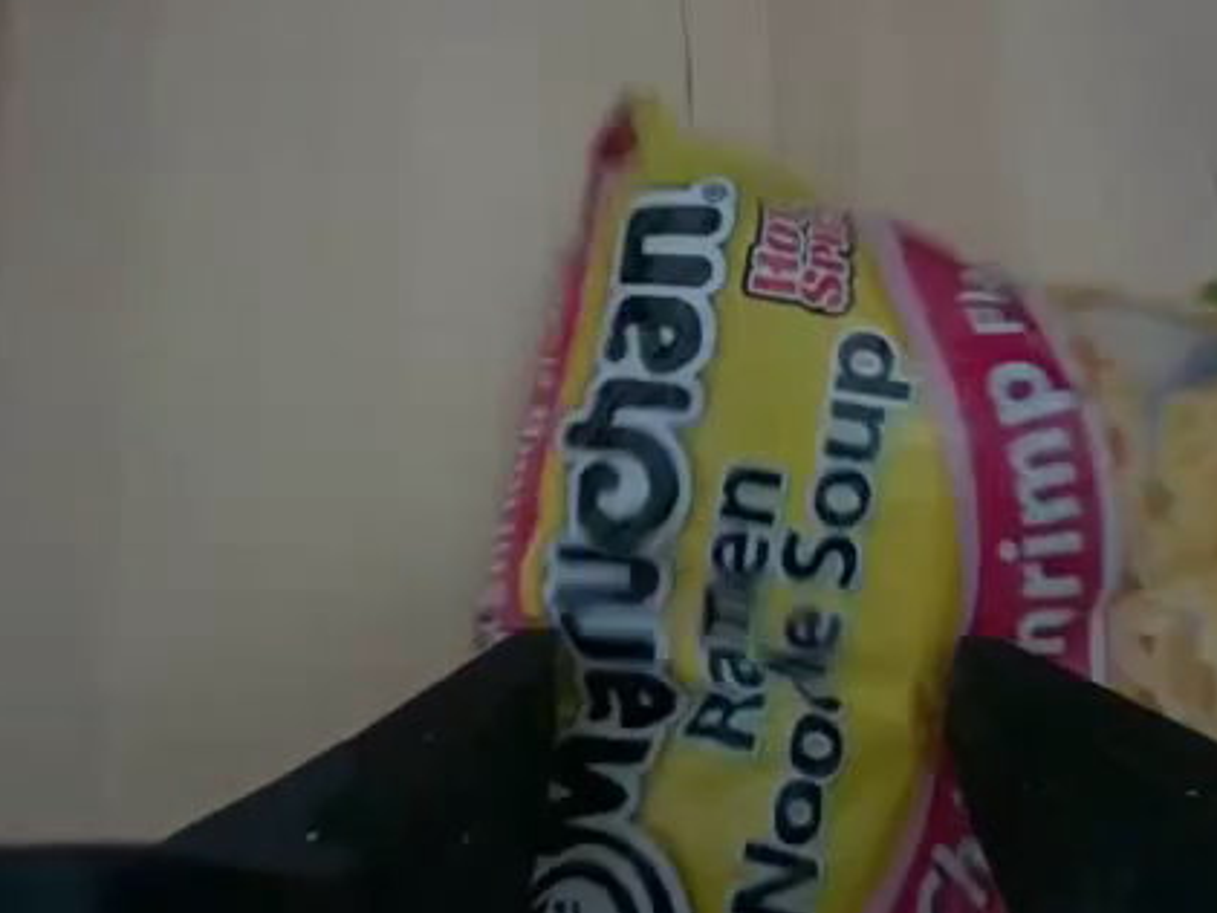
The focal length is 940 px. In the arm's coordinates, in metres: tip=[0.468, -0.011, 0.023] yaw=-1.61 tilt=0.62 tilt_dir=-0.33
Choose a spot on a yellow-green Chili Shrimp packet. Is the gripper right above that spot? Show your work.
Yellow-green Chili Shrimp packet: pixel (909, 538)
Going straight down, the gripper lands at: (770, 680)
Offset right in the image ~ 0.011 m
Offset up in the image ~ 0.014 m
Image right, in the arm's axes = (cos(yaw), sin(yaw)) = (cos(-1.61), sin(-1.61)) = (-0.039, -0.999)
Image up, in the arm's axes = (-sin(yaw), cos(yaw)) = (0.999, -0.039)
Move = offset right * image right + offset up * image up = 0.011 * (-0.039, -0.999) + 0.014 * (0.999, -0.039) = (0.014, -0.012) m
Target = tip + move = (0.468, -0.011) + (0.014, -0.012) = (0.482, -0.023) m
Distance to move = sqrt(0.014**2 + (-0.012)**2) = 0.018 m
Lined up (within 0.02 m)? 0.018 < 0.02, so yes
